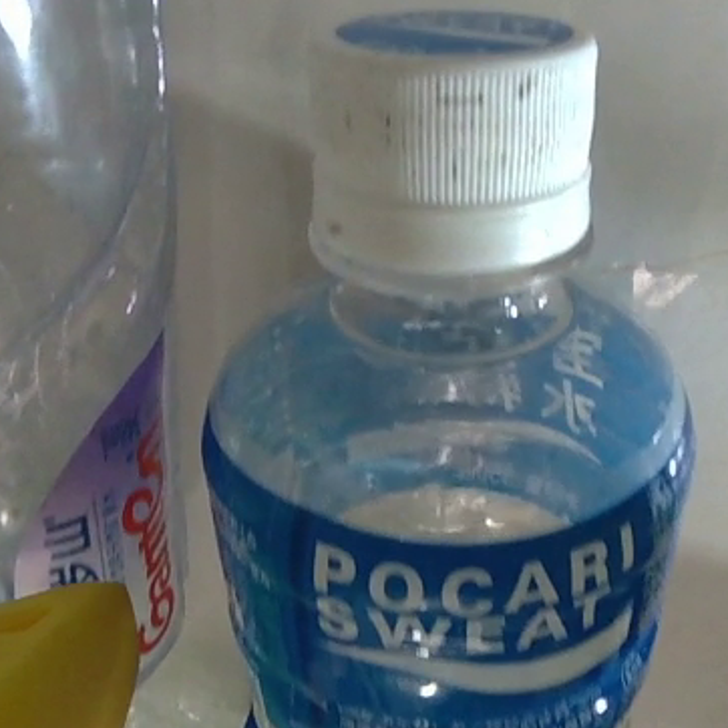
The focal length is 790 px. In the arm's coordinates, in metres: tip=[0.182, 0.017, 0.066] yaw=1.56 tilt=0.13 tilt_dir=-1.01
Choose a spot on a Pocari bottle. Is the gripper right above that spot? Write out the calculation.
Pocari bottle: at (449, 562)
Spot straight below the gripper: (448, 624)
Offset right in the picture: about 0.001 m
Offset up in the picture: about 0.019 m
Picture right, in the arm's axes = (cos(yaw), sin(yaw)) = (cos(1.56), sin(1.56)) = (0.011, 1.000)
Picture up, in the arm's axes = (-sin(yaw), cos(yaw)) = (-1.000, 0.011)
Move = offset right * picture right + offset up * picture up = 0.001 * (0.011, 1.000) + 0.019 * (-1.000, 0.011) = (-0.019, 0.001) m
Goal = tip + move = (0.182, 0.017) + (-0.019, 0.001) = (0.163, 0.018) m
Distance to move = sqrt((-0.019)^2 + 0.001^2) = 0.019 m
Lined up (within 0.02 m)? 0.019 < 0.02, so yes
